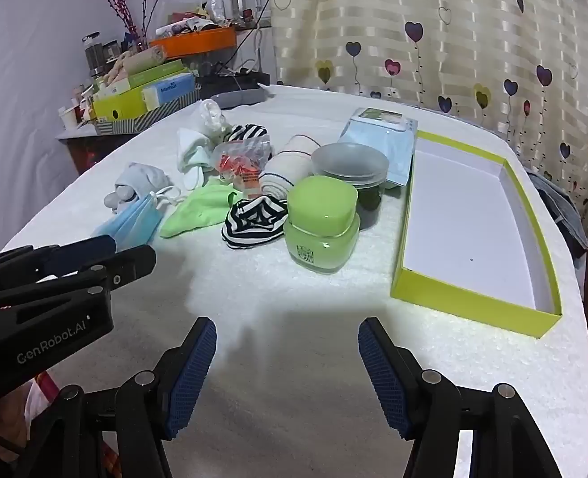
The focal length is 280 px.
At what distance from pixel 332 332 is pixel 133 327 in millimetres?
151

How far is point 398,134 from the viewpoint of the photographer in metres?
0.267

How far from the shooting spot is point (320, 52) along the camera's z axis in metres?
0.656

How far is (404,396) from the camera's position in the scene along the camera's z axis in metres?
0.066

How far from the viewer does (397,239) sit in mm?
241

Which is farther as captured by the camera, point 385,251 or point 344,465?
point 385,251

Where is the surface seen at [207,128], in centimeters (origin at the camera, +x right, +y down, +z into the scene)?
(-9.8, -12.7, 28.6)

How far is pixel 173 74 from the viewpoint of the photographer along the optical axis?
2.064 ft

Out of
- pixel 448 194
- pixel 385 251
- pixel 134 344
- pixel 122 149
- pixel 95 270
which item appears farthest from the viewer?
pixel 122 149

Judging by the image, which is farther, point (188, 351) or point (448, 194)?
point (448, 194)

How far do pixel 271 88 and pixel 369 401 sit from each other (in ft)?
2.330

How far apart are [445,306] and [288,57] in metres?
0.742

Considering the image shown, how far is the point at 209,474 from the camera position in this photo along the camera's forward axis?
10.8cm

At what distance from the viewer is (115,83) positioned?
1.620 ft

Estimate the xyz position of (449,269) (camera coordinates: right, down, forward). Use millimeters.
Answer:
(135, 25, 210)

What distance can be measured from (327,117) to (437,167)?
227 mm

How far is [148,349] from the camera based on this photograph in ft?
0.549

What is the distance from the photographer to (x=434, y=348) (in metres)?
0.163

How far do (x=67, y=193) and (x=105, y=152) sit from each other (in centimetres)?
79.0

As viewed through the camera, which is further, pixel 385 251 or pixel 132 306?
pixel 385 251

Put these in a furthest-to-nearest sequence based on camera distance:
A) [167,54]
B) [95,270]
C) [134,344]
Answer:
[167,54]
[134,344]
[95,270]

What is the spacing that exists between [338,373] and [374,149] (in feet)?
0.645

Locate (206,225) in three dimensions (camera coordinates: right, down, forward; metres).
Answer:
(-0.086, -0.014, 0.261)
